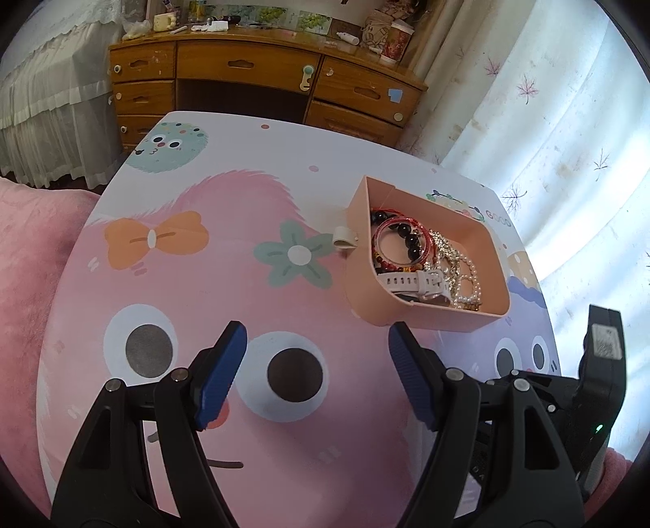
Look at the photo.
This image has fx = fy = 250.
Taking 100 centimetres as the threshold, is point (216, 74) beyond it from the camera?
No.
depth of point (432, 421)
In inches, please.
Somewhere near 2.4 inches.
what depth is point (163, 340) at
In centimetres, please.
Close to 15.4 centimetres.
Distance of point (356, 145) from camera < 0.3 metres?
No.
